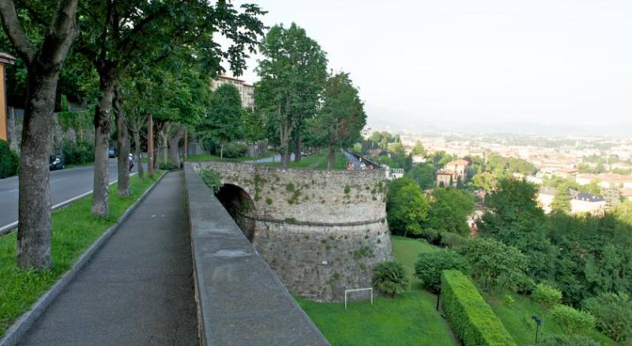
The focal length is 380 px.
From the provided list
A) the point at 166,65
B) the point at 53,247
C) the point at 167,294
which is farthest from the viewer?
the point at 166,65

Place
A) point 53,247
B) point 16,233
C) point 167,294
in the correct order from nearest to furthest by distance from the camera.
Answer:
point 167,294, point 53,247, point 16,233

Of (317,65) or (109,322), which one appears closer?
(109,322)

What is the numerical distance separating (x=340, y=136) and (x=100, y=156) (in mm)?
27732

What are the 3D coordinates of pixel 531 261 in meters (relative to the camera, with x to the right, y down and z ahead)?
(17.63, 7.28, 30.84)

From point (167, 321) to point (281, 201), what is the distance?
1834 cm

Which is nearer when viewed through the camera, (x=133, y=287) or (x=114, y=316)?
(x=114, y=316)

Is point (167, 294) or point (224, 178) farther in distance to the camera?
point (224, 178)

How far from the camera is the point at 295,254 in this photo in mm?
22406

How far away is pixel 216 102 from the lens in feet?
128

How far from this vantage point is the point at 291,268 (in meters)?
22.1

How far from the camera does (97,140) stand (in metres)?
10.2

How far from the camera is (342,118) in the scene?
3622 cm

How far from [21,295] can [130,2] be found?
22.6 feet

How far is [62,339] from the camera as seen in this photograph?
4020mm

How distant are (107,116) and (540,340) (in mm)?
19140

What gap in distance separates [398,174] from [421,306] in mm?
46091

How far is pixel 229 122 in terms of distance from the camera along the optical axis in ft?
125

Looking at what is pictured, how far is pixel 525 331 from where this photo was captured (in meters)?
19.4

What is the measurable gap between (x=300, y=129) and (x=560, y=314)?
21786 millimetres

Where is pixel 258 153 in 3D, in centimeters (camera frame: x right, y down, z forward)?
(-887, -300, 5834)

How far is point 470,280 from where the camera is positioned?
69.7ft

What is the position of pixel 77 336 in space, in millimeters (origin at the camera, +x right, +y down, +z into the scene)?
(-2576, 1773, 4074)
